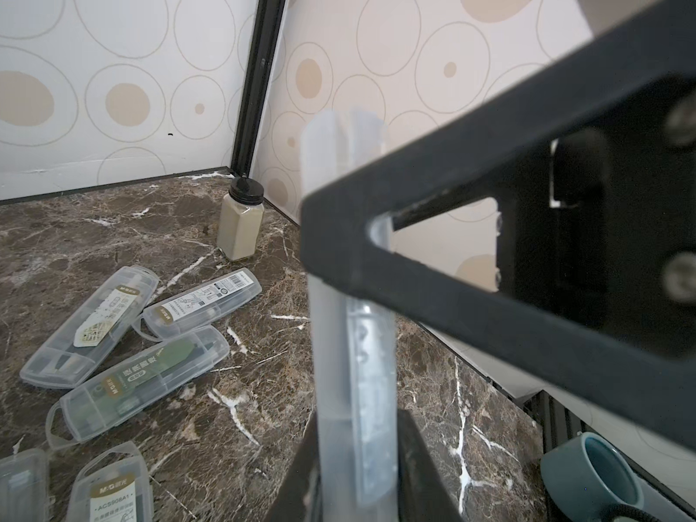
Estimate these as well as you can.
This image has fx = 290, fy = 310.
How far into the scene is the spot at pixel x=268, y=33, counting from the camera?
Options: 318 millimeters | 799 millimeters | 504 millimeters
504 millimeters
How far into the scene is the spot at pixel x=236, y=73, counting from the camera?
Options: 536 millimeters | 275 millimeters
536 millimeters
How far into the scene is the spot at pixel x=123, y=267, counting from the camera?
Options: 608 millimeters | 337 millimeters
337 millimeters
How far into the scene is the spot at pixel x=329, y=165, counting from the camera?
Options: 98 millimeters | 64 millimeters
64 millimeters
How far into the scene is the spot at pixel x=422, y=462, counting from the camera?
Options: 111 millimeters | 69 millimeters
69 millimeters
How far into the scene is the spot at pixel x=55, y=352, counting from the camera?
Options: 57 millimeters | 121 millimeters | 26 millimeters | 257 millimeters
257 millimeters
